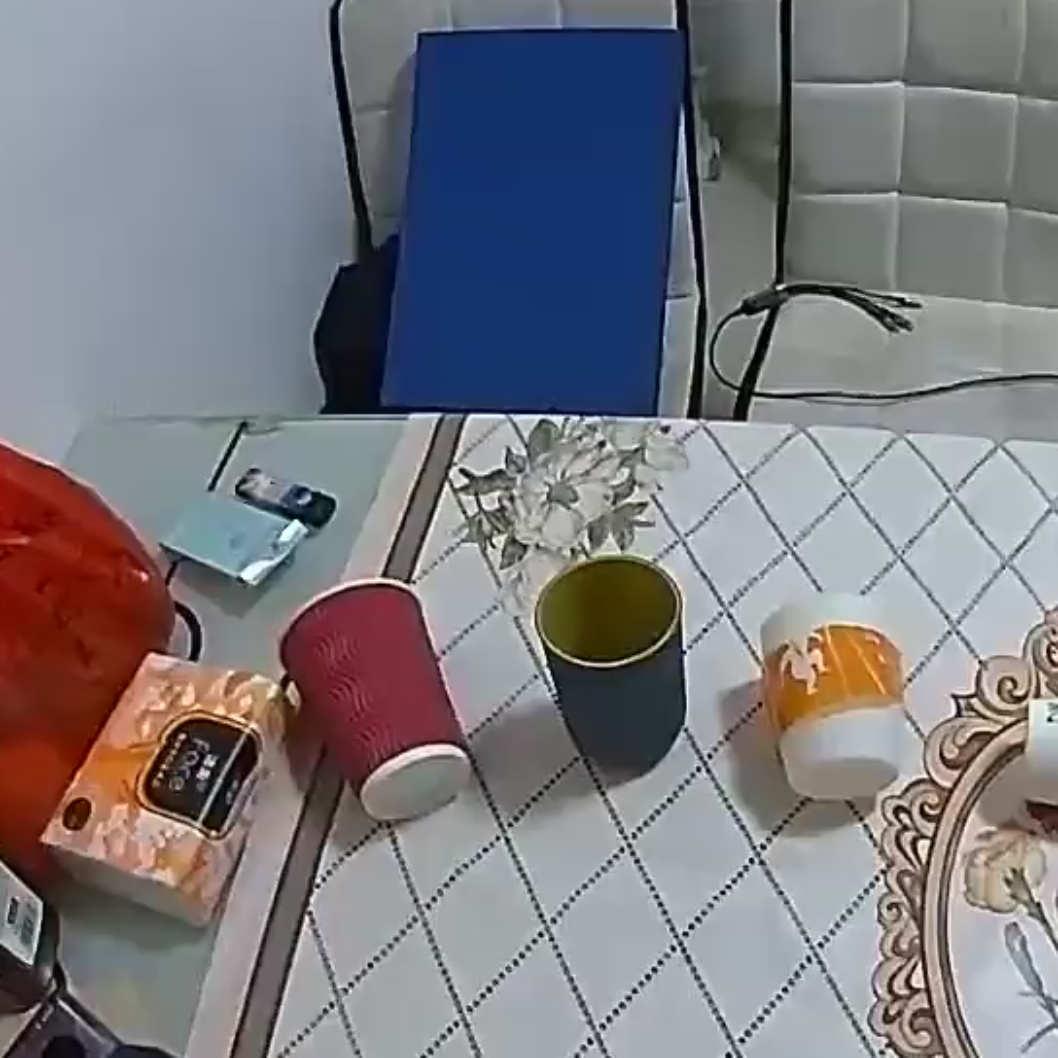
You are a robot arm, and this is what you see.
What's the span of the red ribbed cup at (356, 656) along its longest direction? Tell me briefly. Roughly 12.9 centimetres at its longest.
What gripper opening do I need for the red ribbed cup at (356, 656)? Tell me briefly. Approximately 7.6 centimetres.
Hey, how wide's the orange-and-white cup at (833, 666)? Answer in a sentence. That'd be about 7.0 centimetres.
